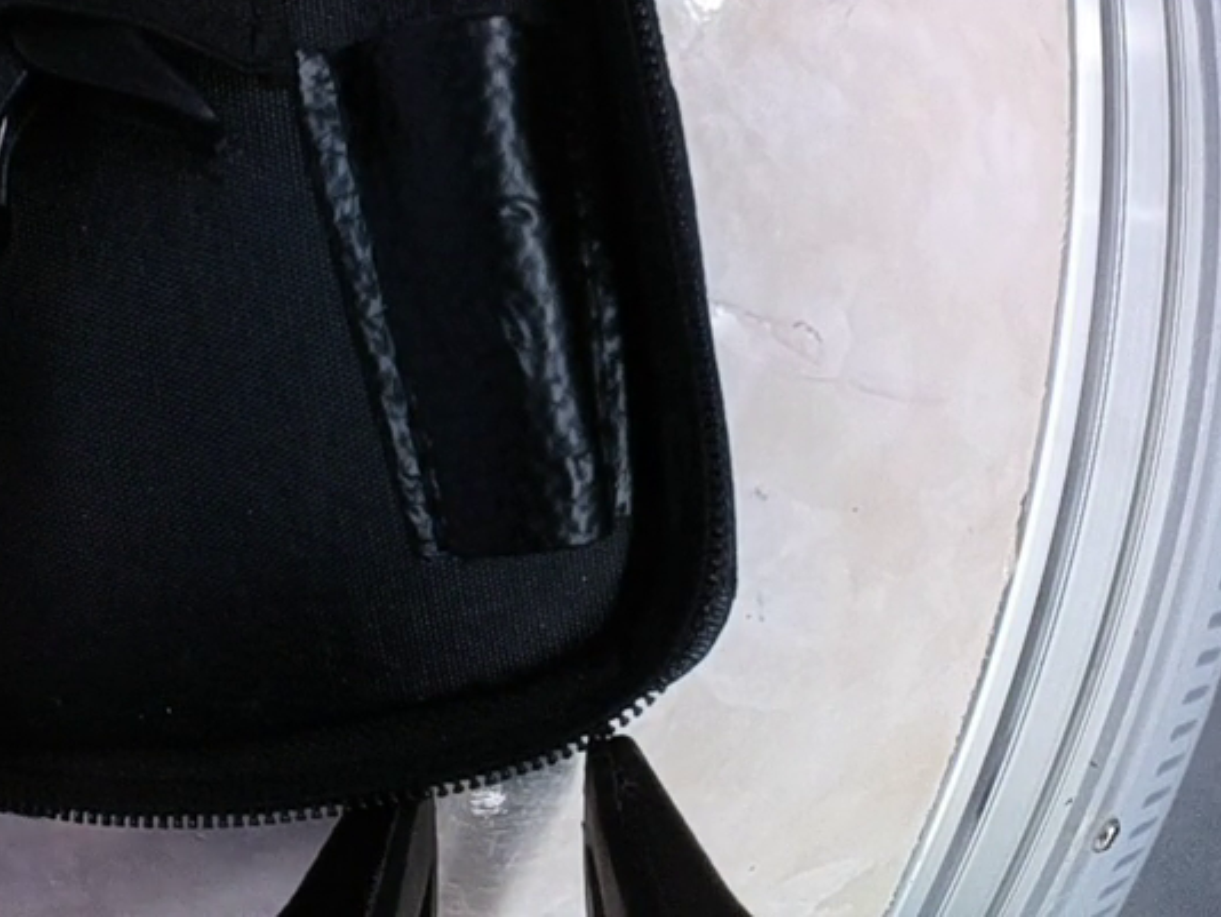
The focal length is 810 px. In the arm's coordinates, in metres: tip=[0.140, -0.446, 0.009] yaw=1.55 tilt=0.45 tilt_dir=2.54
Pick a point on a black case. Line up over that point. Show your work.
Black case: at (245, 424)
Spot straight below the gripper: (507, 769)
Gap right in the image ≈ -0.027 m
Gap up in the image ≈ 0.046 m
Image right, in the arm's axes = (cos(yaw), sin(yaw)) = (cos(1.55), sin(1.55)) = (0.021, 1.000)
Image up, in the arm's axes = (-sin(yaw), cos(yaw)) = (-1.000, 0.021)
Move = gap right × image right + gap up × image up = -0.027 × (0.021, 1.000) + 0.046 × (-1.000, 0.021) = (-0.047, -0.026) m
Goal = tip + move = (0.140, -0.446) + (-0.047, -0.026) = (0.093, -0.472) m
Length of the move = √((-0.047)² + (-0.026)²) = 0.054 m
Lined up to begin with (within 0.02 m)? 0.054 ≥ 0.02, so no
